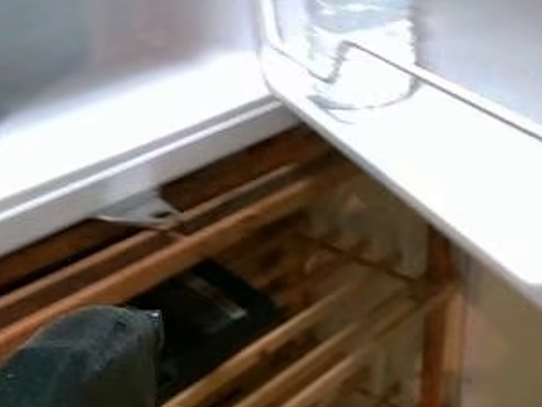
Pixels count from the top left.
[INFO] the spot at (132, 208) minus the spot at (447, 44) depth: 10 cm
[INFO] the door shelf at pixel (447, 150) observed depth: 36 cm
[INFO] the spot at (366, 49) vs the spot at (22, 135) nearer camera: the spot at (366, 49)
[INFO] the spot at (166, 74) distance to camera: 59 cm
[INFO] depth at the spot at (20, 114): 53 cm
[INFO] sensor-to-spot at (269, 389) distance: 57 cm
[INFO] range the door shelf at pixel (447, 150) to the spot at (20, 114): 31 cm
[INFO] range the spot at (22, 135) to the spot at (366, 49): 24 cm
